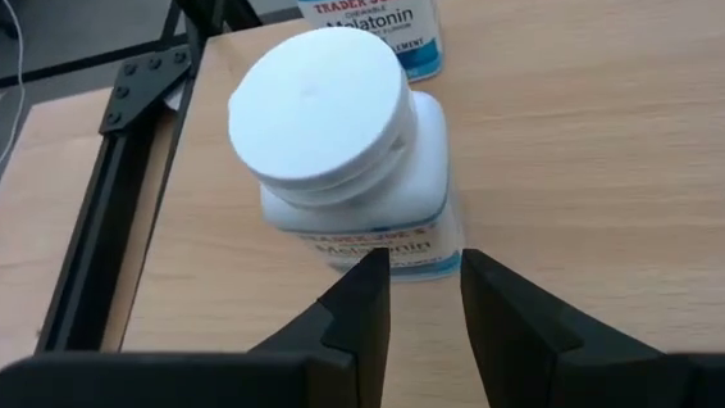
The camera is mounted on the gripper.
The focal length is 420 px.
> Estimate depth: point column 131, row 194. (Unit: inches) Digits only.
10.4
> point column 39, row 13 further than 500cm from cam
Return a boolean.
false
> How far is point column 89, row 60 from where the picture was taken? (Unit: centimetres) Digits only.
191.2
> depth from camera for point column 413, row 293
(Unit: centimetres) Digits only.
14.5
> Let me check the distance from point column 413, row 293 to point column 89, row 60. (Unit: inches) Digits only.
89.2
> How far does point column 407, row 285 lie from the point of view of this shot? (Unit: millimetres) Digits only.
146
